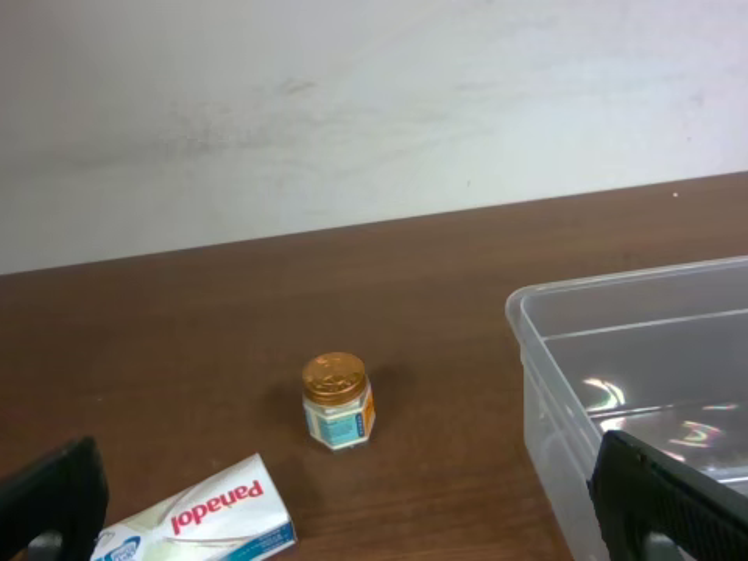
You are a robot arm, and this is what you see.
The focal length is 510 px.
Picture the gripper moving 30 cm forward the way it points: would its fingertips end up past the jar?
yes

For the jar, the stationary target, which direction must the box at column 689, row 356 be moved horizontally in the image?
left

